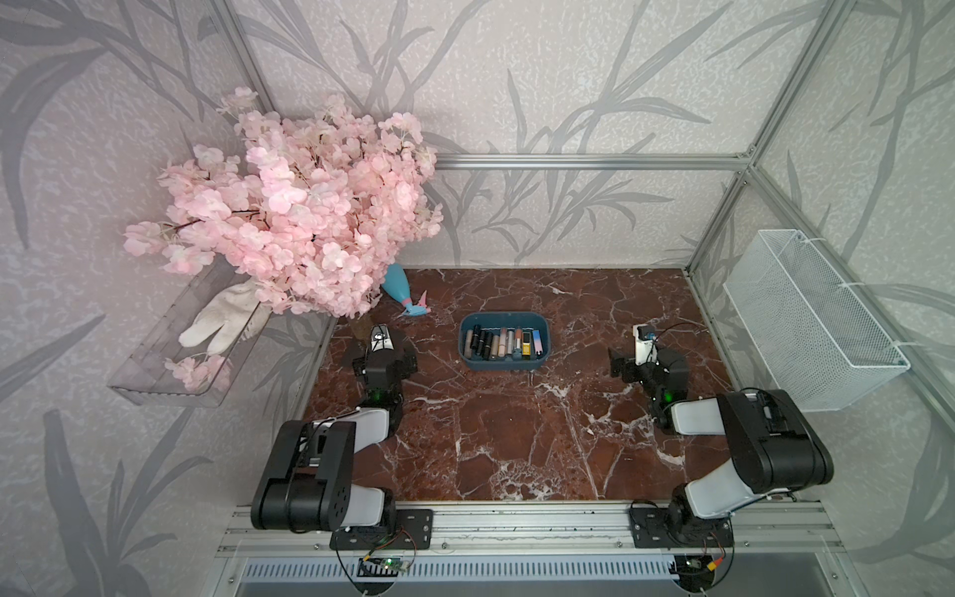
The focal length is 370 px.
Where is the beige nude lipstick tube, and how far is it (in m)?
(467, 352), 1.006 m
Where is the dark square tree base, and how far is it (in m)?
(358, 356), 0.854 m
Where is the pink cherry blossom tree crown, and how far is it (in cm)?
(330, 235), 64.8 cm
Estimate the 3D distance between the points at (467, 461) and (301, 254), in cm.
56.3
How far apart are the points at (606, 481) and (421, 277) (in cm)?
80.0
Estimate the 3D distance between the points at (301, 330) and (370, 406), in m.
0.49
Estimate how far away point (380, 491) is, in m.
0.65
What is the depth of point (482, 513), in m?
0.78
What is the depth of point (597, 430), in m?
0.89
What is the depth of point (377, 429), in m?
0.62
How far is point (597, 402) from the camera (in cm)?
93.5
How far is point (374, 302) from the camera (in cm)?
83.2
